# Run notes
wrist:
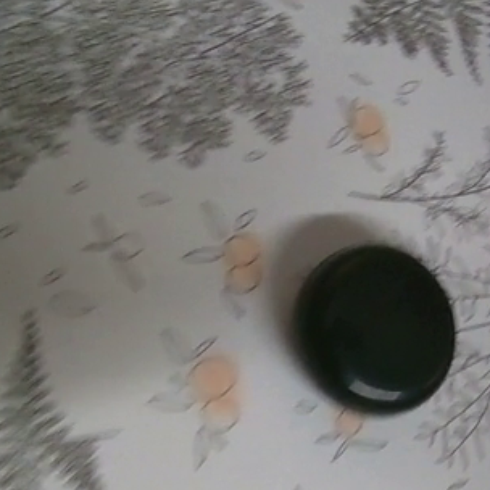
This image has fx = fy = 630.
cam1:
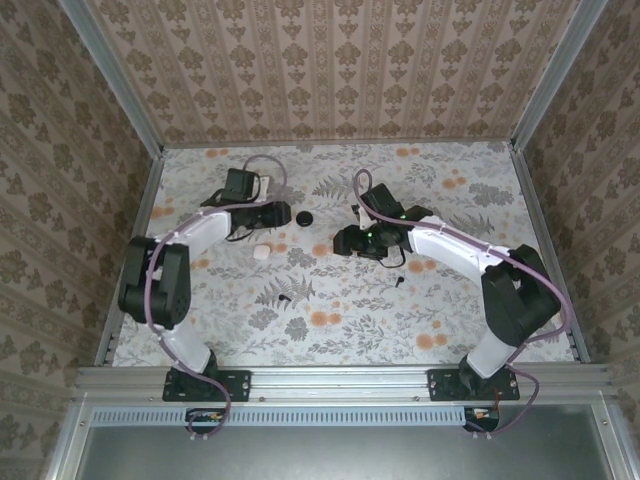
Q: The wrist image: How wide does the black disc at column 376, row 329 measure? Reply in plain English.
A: I'd estimate 0.048 m.
